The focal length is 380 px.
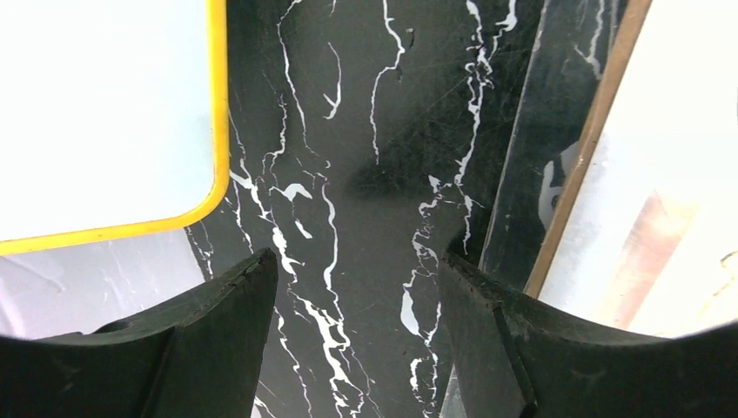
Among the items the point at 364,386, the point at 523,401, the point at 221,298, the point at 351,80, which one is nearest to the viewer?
the point at 523,401

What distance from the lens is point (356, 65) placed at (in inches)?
5.09

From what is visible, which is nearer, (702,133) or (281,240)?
(702,133)

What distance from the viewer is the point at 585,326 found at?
0.248 feet

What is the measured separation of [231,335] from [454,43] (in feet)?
0.34

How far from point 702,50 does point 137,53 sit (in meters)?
0.15

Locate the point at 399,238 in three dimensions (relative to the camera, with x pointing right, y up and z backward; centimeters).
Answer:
(1.6, -1.0, -15.6)

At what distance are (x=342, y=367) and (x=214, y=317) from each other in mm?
154

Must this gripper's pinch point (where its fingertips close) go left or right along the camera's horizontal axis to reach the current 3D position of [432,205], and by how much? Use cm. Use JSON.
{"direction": "right", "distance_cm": 2.9}

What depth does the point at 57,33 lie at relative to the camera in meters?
0.10

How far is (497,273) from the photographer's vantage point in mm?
142

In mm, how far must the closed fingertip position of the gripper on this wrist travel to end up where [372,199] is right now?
24

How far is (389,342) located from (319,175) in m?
0.09

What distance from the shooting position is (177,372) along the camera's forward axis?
2.76 inches

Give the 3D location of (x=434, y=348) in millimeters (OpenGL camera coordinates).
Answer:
(34, -65, -178)

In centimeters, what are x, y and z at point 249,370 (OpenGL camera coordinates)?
(-3.5, -4.8, -11.5)

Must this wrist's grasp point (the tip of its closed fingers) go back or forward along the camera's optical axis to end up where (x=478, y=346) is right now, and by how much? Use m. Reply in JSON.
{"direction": "back", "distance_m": 0.048}

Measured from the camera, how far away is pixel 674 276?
0.361 feet

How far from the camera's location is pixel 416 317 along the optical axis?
17.4 cm

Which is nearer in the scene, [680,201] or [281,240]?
[680,201]

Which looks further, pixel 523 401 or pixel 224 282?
pixel 224 282

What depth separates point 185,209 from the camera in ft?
0.51

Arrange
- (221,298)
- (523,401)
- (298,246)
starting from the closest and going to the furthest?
1. (523,401)
2. (221,298)
3. (298,246)

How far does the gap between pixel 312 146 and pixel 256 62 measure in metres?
0.04

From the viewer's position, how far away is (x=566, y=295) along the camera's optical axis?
131mm

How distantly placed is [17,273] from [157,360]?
22.5 cm

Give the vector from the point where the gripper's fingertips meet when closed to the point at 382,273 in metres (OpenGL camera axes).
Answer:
(0.012, -0.010, -0.021)
